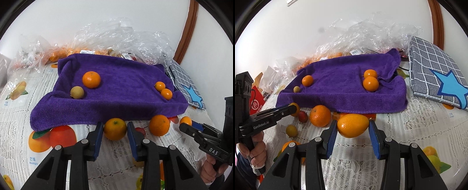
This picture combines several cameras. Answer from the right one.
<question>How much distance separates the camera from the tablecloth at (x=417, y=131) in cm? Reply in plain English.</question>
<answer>The tablecloth at (x=417, y=131) sits about 11.1 cm away.</answer>
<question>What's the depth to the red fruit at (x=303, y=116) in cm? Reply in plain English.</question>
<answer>Depth: 16.4 cm.</answer>
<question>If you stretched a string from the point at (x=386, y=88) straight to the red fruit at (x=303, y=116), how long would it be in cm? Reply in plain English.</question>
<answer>Looks like 18.6 cm.</answer>
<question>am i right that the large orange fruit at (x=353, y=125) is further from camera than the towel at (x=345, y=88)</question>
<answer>no</answer>
